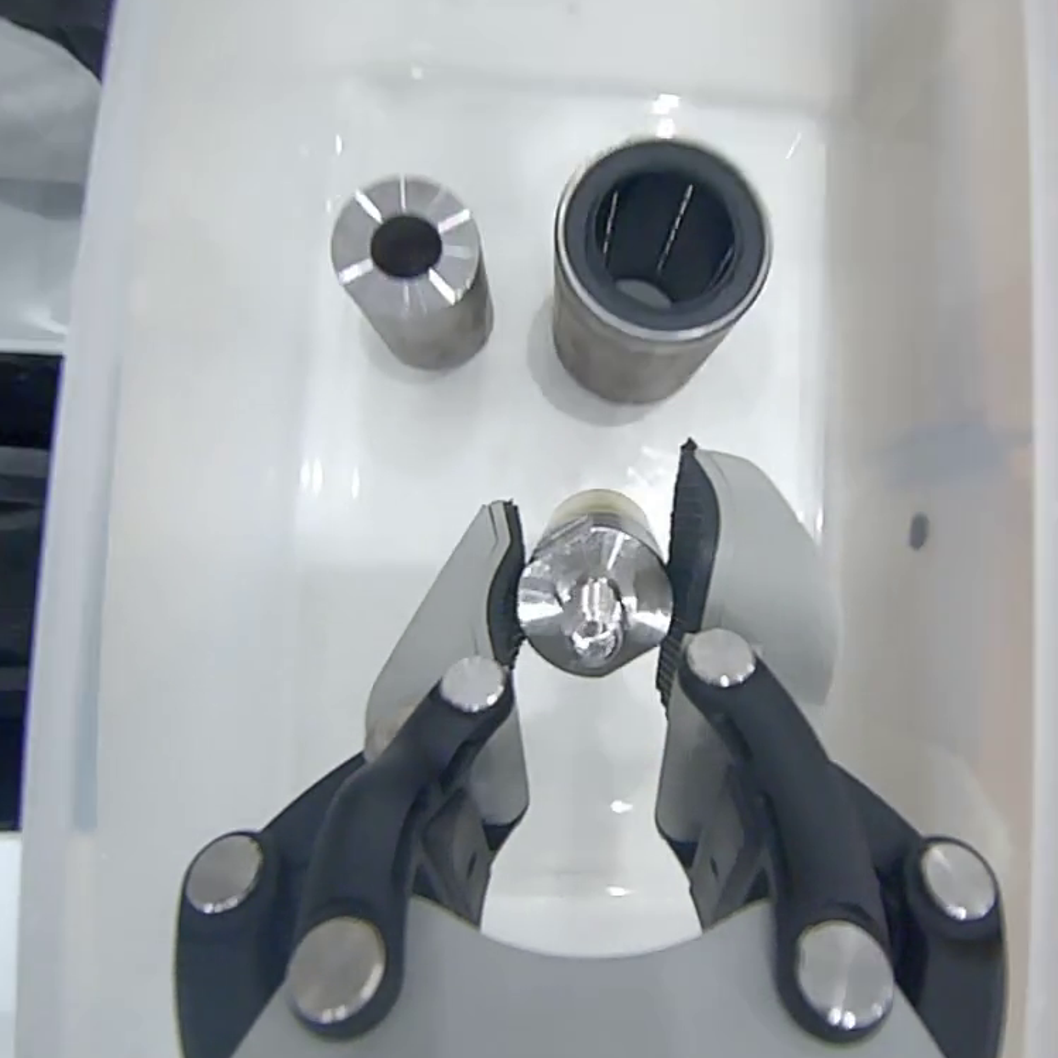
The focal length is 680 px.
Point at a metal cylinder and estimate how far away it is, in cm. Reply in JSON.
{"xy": [660, 225], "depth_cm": 18.0}
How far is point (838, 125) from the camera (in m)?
0.233
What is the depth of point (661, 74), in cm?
22.3
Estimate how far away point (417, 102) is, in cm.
22.6
